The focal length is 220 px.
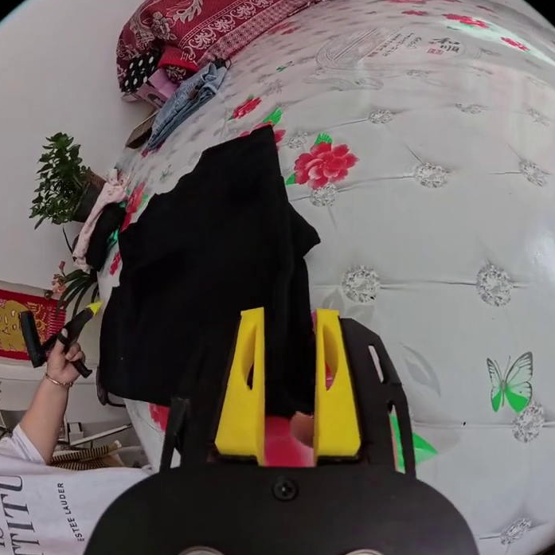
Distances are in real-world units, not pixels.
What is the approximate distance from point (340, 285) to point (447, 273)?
98 mm

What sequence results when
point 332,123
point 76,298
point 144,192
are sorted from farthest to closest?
point 76,298
point 144,192
point 332,123

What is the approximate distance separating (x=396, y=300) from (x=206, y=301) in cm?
21.9

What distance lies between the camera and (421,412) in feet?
0.43

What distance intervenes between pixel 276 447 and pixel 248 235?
24.2cm

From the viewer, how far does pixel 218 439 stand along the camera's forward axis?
54 millimetres

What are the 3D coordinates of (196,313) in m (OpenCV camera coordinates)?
(-0.109, 0.046, 0.283)

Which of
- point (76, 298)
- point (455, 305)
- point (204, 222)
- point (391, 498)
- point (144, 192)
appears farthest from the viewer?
point (76, 298)

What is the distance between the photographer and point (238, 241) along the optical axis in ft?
0.92

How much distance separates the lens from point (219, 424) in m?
0.06

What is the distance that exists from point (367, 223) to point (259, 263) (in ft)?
0.41

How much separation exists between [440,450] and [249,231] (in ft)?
0.98

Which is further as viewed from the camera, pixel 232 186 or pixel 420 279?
pixel 232 186

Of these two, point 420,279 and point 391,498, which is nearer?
point 391,498

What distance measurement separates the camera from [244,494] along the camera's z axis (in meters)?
0.04

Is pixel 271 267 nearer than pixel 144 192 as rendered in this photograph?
Yes

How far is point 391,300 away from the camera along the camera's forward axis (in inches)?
6.93

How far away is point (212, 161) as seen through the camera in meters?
0.40

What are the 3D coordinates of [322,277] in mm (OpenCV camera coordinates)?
(44, 0, 218)

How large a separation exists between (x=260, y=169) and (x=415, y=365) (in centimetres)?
28.3

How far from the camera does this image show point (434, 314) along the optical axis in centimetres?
15.4

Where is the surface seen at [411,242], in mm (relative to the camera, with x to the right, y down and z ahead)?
(120, -35, 182)

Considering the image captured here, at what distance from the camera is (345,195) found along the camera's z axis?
0.765ft
